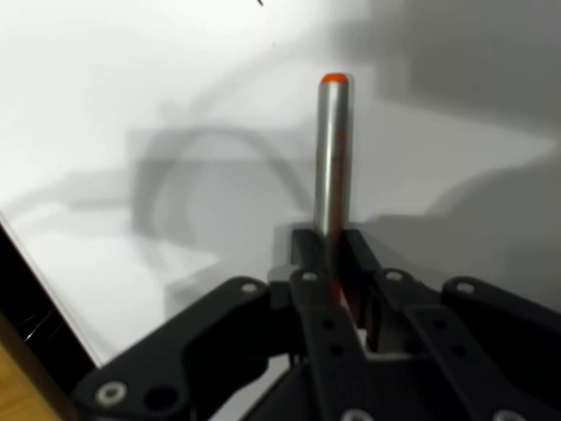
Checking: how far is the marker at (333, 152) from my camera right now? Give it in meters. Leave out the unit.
0.158
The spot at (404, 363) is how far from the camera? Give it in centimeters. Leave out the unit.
9.7
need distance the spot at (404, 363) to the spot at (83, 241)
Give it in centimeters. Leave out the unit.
12.6
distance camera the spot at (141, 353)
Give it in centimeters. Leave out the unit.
9.2
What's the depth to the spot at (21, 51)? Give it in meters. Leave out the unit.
0.143
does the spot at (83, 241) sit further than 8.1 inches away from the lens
No.
